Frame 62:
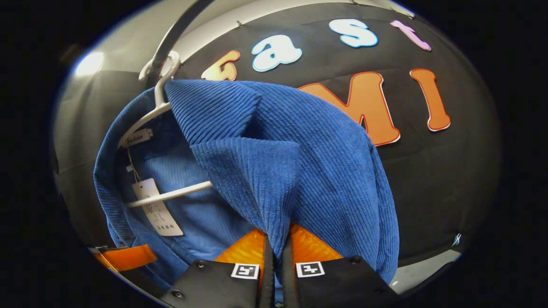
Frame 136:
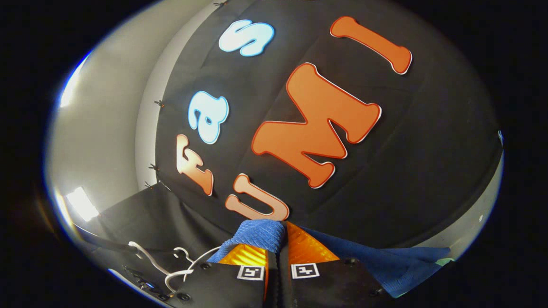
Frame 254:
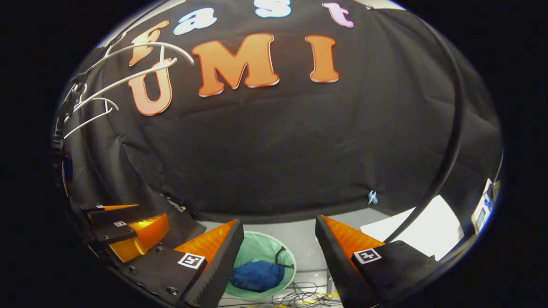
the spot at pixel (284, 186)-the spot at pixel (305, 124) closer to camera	The spot at pixel (305, 124)
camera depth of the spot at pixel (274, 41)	517 mm
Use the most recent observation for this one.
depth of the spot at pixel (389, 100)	644 mm
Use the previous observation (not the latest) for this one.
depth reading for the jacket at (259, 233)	112 mm
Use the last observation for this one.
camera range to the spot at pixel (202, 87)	592 mm
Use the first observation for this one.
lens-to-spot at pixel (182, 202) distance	141 mm
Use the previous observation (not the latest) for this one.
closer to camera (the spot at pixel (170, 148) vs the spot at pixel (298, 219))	The spot at pixel (298, 219)
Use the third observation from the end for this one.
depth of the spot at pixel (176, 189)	136 mm
